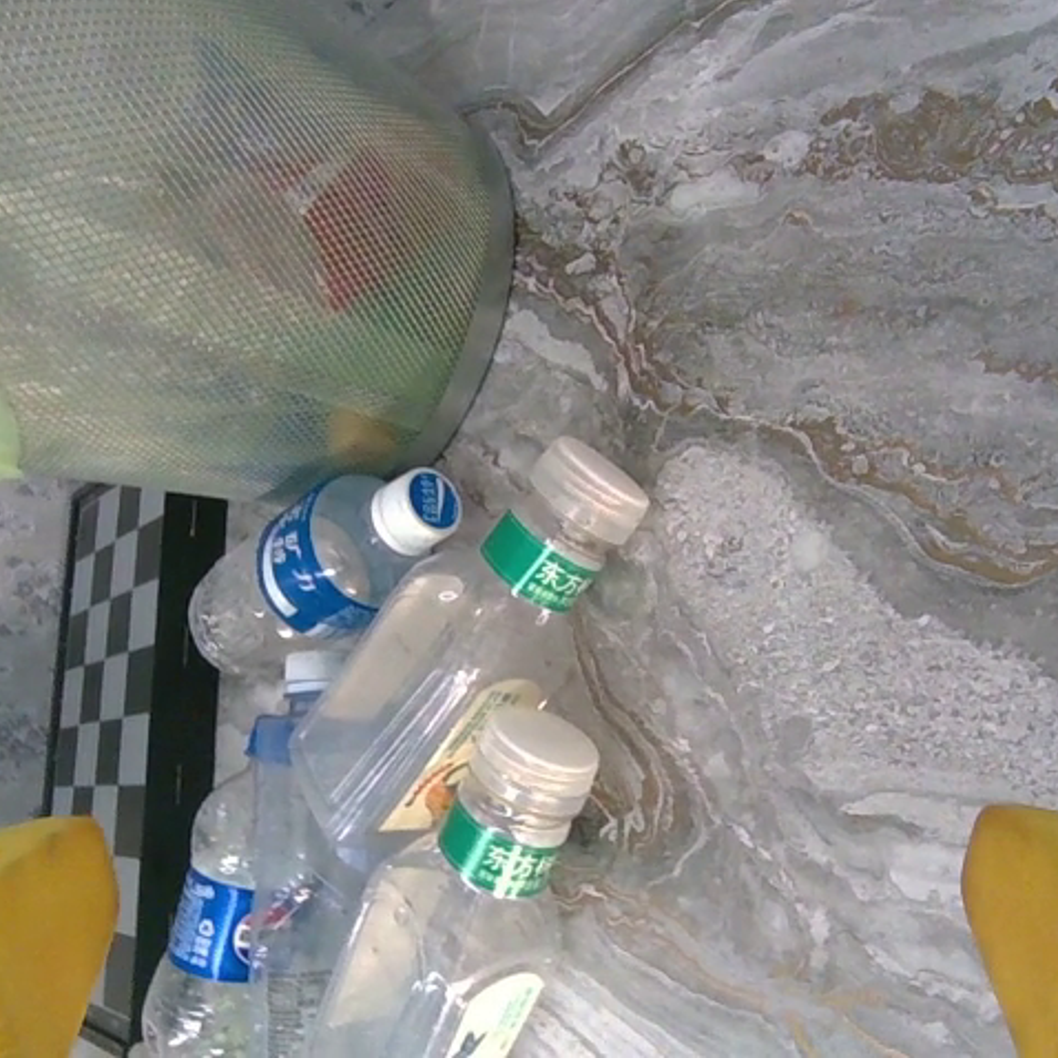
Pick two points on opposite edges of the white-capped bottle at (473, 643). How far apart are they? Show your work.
Real size ≈ 16.4 cm
Endpoints: (316, 816), (626, 475)
Size in the image = √((626 - 316)² + (816 - 475)²) = 461 px
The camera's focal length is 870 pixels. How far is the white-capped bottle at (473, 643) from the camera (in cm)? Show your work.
Distance from the camera = focal length · real size / size in the image = 870 · 16.4 / 461 = 31.0 cm
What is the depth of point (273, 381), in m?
0.326
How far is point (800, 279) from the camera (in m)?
0.275
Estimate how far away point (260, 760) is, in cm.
37.0
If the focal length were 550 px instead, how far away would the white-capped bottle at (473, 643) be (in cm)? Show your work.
Distance from the camera = focal length · real size / size in the image = 550 · 16.4 / 461 = 19.6 cm
